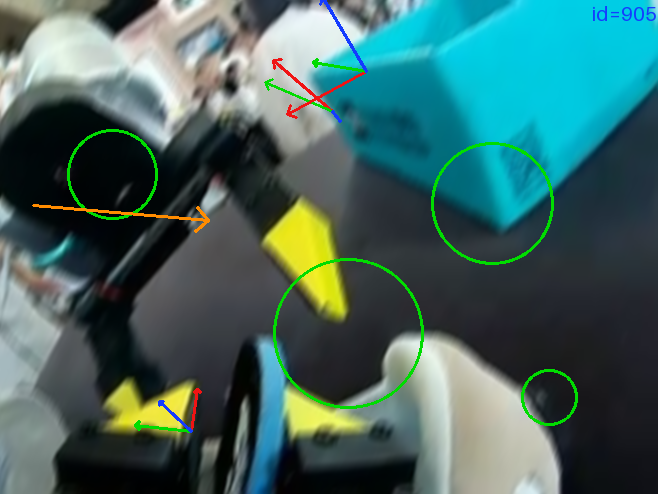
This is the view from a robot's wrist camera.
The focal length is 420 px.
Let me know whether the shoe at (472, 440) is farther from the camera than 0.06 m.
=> yes
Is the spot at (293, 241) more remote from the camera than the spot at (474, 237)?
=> no
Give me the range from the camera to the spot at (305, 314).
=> 0.363 m
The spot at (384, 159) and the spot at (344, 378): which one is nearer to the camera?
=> the spot at (344, 378)
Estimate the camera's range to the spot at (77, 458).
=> 0.065 m
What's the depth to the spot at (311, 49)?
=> 1.039 m
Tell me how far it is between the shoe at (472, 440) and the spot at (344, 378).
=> 0.192 m
